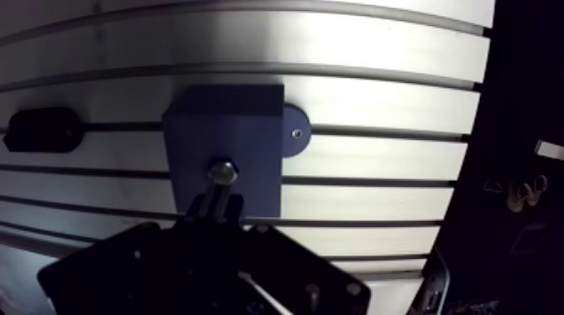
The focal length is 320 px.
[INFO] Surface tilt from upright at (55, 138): 77°
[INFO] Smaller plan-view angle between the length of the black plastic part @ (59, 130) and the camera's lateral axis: 5°
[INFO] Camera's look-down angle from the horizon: 62°
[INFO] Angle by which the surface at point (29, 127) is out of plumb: 60°
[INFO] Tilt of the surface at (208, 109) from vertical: 1°
